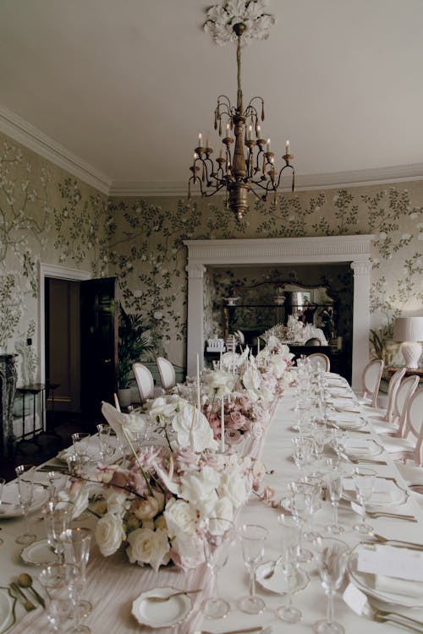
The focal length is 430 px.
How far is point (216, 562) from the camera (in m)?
0.976
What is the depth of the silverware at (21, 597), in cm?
95.2
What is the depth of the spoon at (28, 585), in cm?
99.4
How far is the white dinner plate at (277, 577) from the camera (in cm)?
101.4
